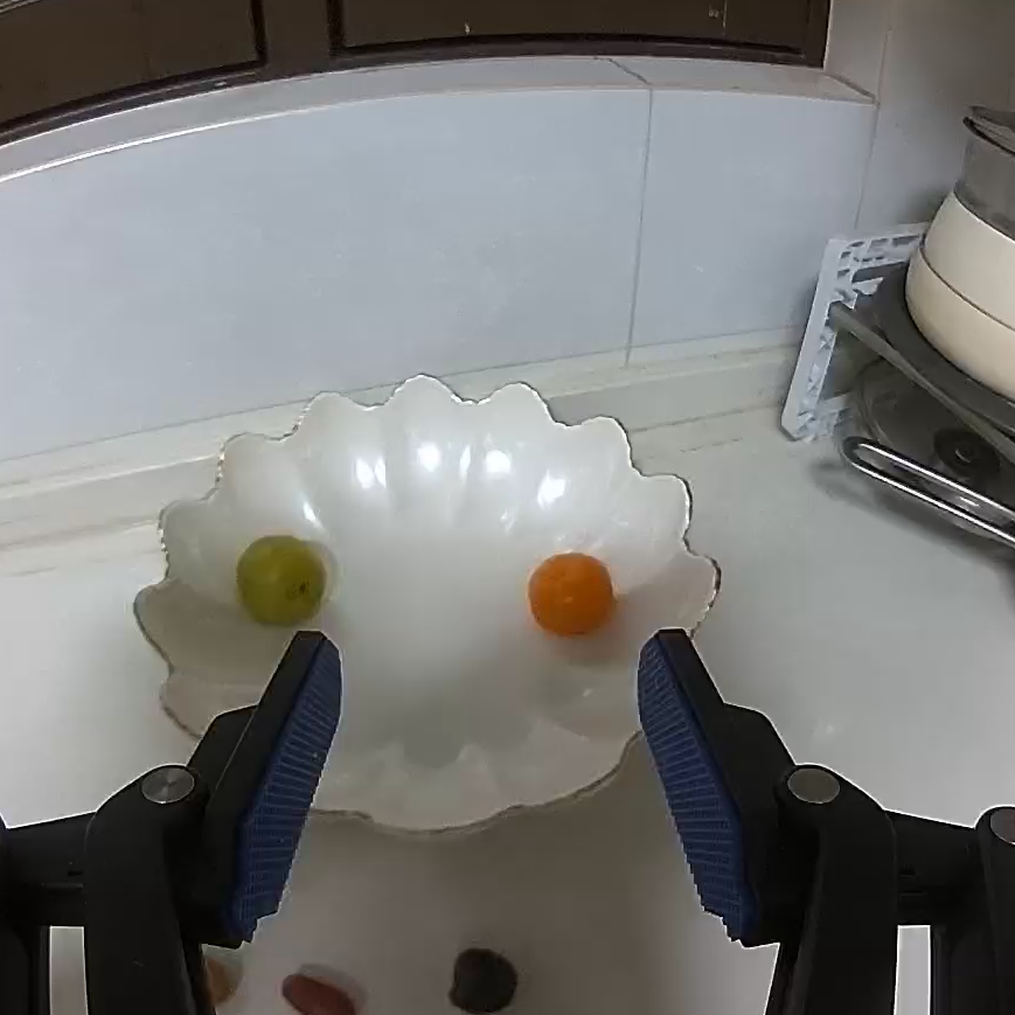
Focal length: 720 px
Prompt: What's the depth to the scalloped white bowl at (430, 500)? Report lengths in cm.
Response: about 44.4 cm

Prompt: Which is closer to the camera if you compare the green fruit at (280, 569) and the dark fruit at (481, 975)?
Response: the dark fruit

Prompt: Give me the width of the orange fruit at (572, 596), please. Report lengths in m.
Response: about 0.044 m

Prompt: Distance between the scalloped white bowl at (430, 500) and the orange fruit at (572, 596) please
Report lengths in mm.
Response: about 124 mm

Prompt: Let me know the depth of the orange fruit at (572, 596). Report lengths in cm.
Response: about 35.8 cm

